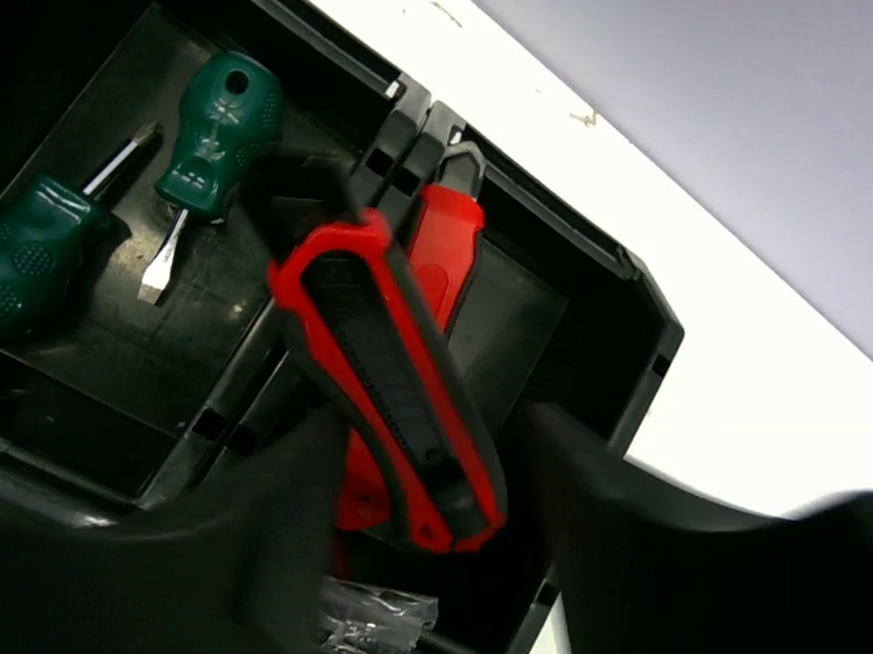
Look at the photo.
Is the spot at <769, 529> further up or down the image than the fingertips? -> down
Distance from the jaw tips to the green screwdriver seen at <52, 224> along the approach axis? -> 62 millimetres
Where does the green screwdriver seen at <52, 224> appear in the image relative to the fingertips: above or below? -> above
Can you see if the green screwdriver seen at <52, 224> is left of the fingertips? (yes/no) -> yes
